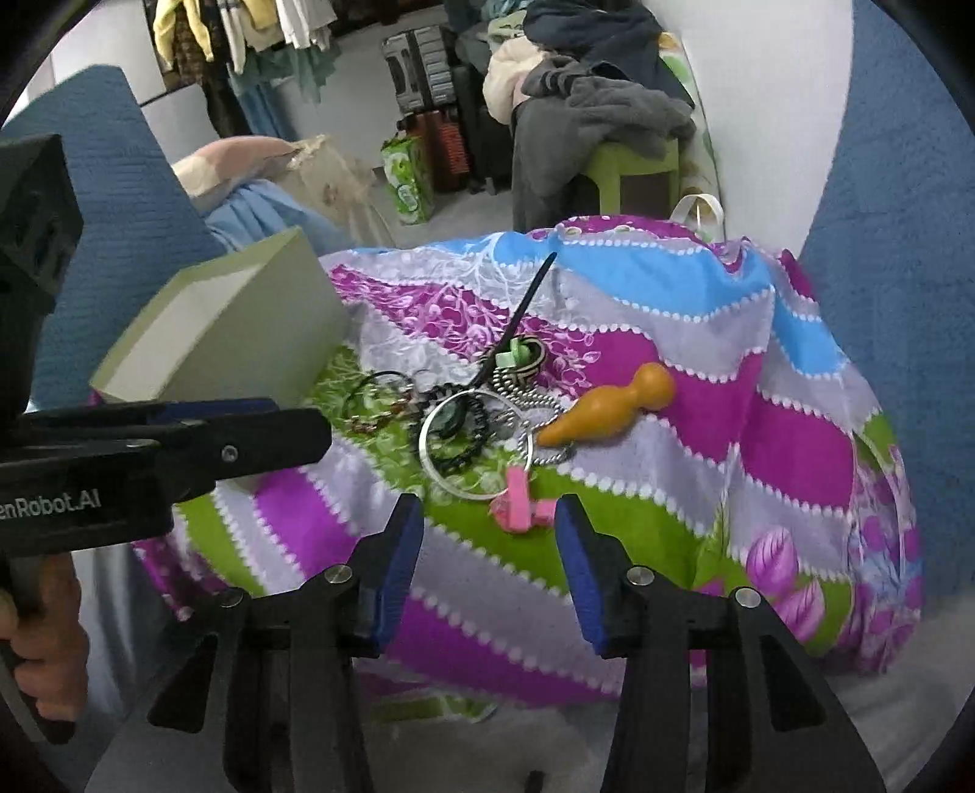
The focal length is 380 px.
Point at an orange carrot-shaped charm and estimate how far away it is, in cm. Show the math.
Pixel: (604, 411)
Edges: (594, 388), (617, 434)
Apparent size = sqrt((617 - 594)^2 + (434 - 388)^2) = 51 px
Real size: about 2.9 cm
Distance = focal length * real size / apparent size = 380 * 2.9 / 51 = 21.6 cm
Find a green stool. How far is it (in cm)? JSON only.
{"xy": [614, 161], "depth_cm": 51.4}
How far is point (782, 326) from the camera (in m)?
0.223
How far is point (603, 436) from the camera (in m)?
0.203
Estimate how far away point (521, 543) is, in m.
0.186
